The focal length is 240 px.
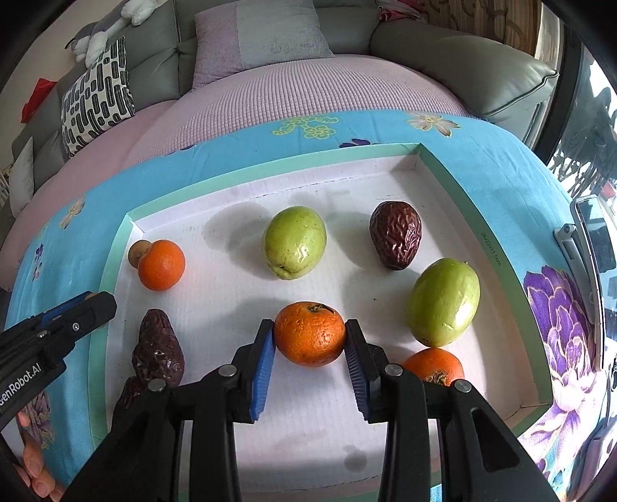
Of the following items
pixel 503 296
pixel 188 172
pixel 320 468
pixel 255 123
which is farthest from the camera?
pixel 255 123

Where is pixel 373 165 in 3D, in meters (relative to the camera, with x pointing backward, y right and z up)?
(-0.192, 0.059, 0.089)

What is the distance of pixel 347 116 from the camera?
259mm

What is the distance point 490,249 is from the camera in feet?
0.41

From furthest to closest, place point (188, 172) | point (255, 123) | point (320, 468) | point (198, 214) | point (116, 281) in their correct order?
point (255, 123) > point (188, 172) > point (198, 214) > point (116, 281) > point (320, 468)

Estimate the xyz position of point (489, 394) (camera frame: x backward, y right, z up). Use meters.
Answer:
(-0.096, 0.111, -0.079)

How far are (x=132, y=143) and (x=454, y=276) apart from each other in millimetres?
711

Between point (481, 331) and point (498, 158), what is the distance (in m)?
0.23

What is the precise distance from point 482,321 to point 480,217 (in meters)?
0.07

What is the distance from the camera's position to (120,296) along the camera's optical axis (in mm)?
155

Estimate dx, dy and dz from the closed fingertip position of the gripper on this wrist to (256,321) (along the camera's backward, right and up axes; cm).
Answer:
(-1.2, -3.2, 0.2)

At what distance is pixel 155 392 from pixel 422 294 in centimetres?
12.3

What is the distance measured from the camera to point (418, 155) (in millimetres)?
182

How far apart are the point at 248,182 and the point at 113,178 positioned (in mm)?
297

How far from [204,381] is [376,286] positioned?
0.365 feet

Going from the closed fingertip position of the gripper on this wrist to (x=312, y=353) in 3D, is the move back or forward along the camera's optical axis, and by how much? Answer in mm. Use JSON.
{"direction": "back", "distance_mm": 27}

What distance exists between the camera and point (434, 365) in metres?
0.09

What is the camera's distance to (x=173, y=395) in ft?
0.21

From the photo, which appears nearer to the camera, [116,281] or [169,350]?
[169,350]

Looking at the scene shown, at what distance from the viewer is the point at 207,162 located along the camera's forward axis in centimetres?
24.0

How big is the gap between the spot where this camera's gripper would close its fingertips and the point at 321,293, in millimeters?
26

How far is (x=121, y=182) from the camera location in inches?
10.35

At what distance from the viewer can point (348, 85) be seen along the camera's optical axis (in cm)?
31.9

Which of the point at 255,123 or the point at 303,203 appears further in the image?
the point at 255,123

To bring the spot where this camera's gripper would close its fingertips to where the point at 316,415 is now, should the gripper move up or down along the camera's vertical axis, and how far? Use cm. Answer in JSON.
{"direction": "down", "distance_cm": 4.4}

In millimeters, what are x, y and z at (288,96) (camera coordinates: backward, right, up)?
(-319, -32, 280)

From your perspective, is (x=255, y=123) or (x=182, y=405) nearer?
(x=182, y=405)
